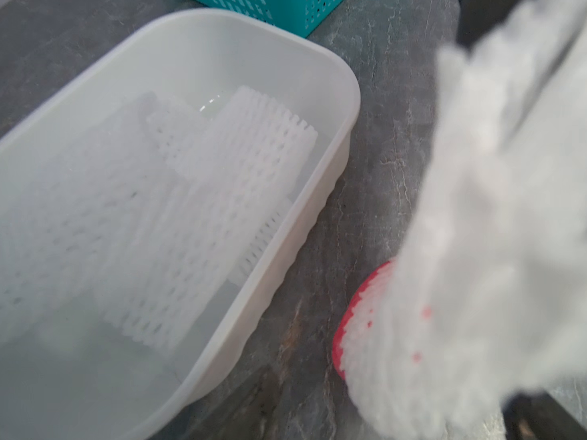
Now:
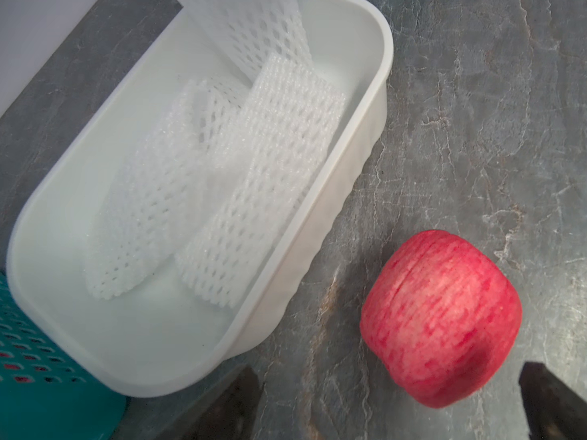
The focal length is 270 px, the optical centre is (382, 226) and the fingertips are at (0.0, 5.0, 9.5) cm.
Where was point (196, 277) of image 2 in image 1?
[127, 313]
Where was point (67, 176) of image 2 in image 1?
out of view
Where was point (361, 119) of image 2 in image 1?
[332, 157]
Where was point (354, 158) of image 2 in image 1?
[323, 191]
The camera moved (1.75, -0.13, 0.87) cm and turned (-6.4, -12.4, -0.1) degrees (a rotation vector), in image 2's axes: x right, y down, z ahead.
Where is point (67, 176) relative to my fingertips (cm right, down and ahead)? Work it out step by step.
Same point in image 1: out of view, so can't triangulate
Depth ≈ 17.6 cm
Right of the camera ≈ -20.6 cm
Down from the camera ≈ -3.0 cm
Offset = (right, down, depth) - fingertips = (-20.6, -3.0, 17.6) - (0.0, 5.0, 9.5) = (-20.6, -8.0, 8.1) cm
If I closed now, would that point be between the fingertips? no
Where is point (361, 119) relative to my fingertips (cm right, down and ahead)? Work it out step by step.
Same point in image 1: (332, 157)
Lens distortion: small
With the camera's turn undone = (332, 157) rotated by (6.4, 12.4, 0.1) degrees = (390, 125)
Parallax in x = 390 - 361 = 29 px
Pixels from centre = 390 - 382 = 8 px
Depth = (focal length × move right - pixels from centre × move ahead) / parallax = (270 × 1.75 - 8 × 0.87) / 29 = (472.5 - 6.96) / 29 = 465.54 / 29 = 16.1 cm
Right of the camera ≈ -1.3 cm
Down from the camera ≈ -5.9 cm
Offset = (right, down, depth) - fingertips = (-1.3, -5.9, 16.1) - (0.0, 5.0, 9.5) = (-1.3, -10.9, 6.6) cm
If I closed now, would that point be between the fingertips? no
